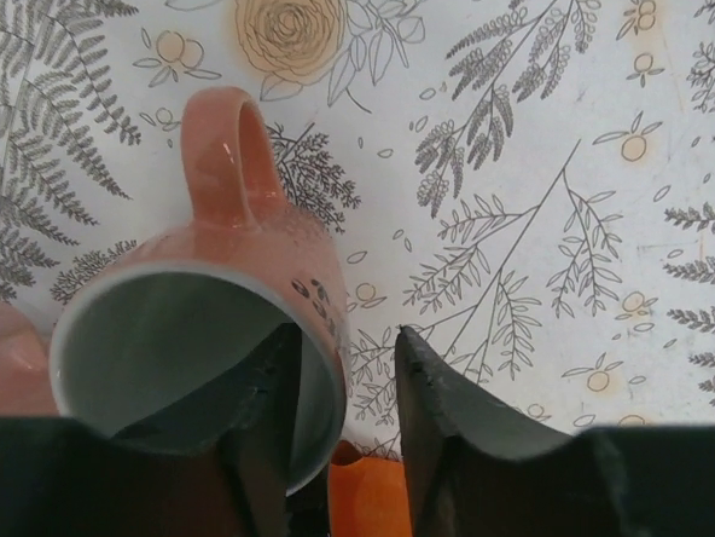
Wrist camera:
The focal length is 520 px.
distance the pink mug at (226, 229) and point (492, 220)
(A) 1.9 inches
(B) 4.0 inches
(B)
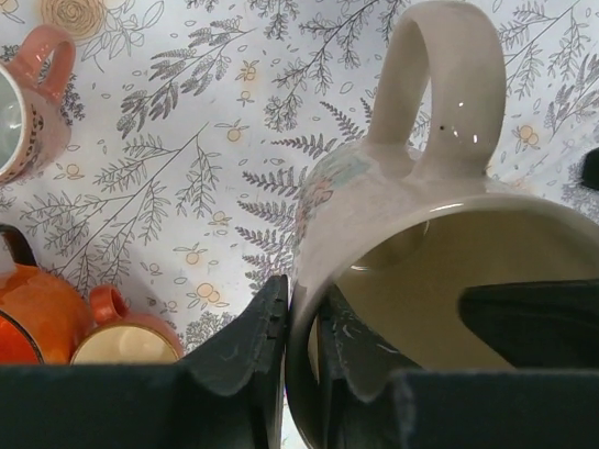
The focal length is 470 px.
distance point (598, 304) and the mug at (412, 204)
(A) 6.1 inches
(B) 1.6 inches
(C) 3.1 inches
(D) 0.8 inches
(B)
